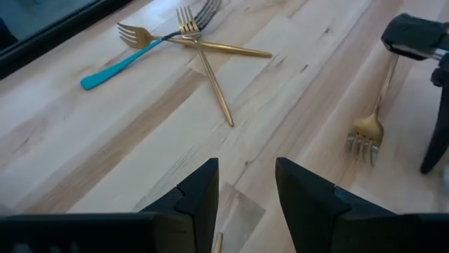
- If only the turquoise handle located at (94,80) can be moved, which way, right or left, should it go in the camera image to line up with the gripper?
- right
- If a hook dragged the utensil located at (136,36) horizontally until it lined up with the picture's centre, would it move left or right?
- right
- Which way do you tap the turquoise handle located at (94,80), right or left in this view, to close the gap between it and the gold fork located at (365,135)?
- right
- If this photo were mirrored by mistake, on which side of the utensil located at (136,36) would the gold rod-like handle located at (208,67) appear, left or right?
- left
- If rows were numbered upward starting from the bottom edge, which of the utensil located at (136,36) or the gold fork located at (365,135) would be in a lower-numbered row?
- the gold fork
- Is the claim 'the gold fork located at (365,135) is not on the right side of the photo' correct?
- no
